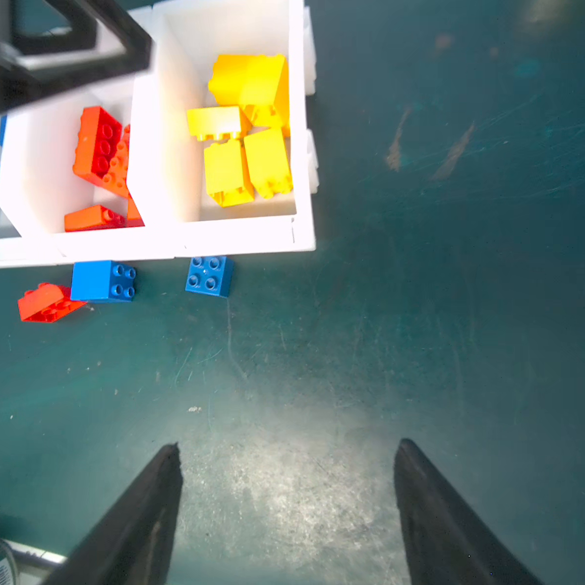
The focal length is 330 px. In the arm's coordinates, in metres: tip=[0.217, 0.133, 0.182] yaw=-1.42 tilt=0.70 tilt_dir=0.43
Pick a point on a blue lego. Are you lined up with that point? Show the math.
Blue lego: pixel (210, 269)
Going straight down, the gripper lands at: (327, 388)
Offset right in the picture: about -0.092 m
Offset up in the picture: about 0.091 m
Picture right, in the arm's axes = (cos(yaw), sin(yaw)) = (cos(-1.42), sin(-1.42)) = (0.150, -0.989)
Picture up, in the arm's axes = (-sin(yaw), cos(yaw)) = (0.989, 0.150)
Move = offset right * picture right + offset up * picture up = -0.092 * (0.150, -0.989) + 0.091 * (0.989, 0.150) = (0.076, 0.105) m
Goal = tip + move = (0.217, 0.133) + (0.076, 0.105) = (0.293, 0.238) m
Length of the move = sqrt(0.076^2 + 0.105^2) = 0.130 m
Lined up (within 0.02 m)? 0.130 >= 0.02, so no
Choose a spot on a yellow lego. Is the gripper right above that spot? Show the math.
Yellow lego: pixel (269, 170)
Going straight down, the gripper lands at: (327, 388)
Offset right in the picture: about -0.038 m
Offset up in the picture: about 0.161 m
Picture right, in the arm's axes = (cos(yaw), sin(yaw)) = (cos(-1.42), sin(-1.42)) = (0.150, -0.989)
Picture up, in the arm's axes = (-sin(yaw), cos(yaw)) = (0.989, 0.150)
Move = offset right * picture right + offset up * picture up = -0.038 * (0.150, -0.989) + 0.161 * (0.989, 0.150) = (0.154, 0.062) m
Goal = tip + move = (0.217, 0.133) + (0.154, 0.062) = (0.371, 0.195) m
Length of the move = sqrt(0.154^2 + 0.062^2) = 0.166 m
Lined up (within 0.02 m)? 0.166 >= 0.02, so no
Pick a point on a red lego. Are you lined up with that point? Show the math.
Red lego: pixel (46, 304)
Going straight down, the gripper lands at: (327, 388)
Offset right in the picture: about -0.243 m
Offset up in the picture: about 0.066 m
Picture right, in the arm's axes = (cos(yaw), sin(yaw)) = (cos(-1.42), sin(-1.42)) = (0.150, -0.989)
Picture up, in the arm's axes = (-sin(yaw), cos(yaw)) = (0.989, 0.150)
Move = offset right * picture right + offset up * picture up = -0.243 * (0.150, -0.989) + 0.066 * (0.989, 0.150) = (0.029, 0.250) m
Goal = tip + move = (0.217, 0.133) + (0.029, 0.250) = (0.246, 0.383) m
Length of the move = sqrt(0.029^2 + 0.250^2) = 0.252 m
Lined up (within 0.02 m)? 0.252 >= 0.02, so no
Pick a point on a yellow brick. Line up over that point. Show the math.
Yellow brick: pixel (220, 121)
Going straight down, the gripper lands at: (327, 388)
Offset right in the picture: about -0.080 m
Offset up in the picture: about 0.206 m
Picture right, in the arm's axes = (cos(yaw), sin(yaw)) = (cos(-1.42), sin(-1.42)) = (0.150, -0.989)
Picture up, in the arm's axes = (-sin(yaw), cos(yaw)) = (0.989, 0.150)
Move = offset right * picture right + offset up * picture up = -0.080 * (0.150, -0.989) + 0.206 * (0.989, 0.150) = (0.192, 0.110) m
Goal = tip + move = (0.217, 0.133) + (0.192, 0.110) = (0.409, 0.243) m
Length of the move = sqrt(0.192^2 + 0.110^2) = 0.221 m
Lined up already (within 0.02 m)? 0.221 >= 0.02, so no
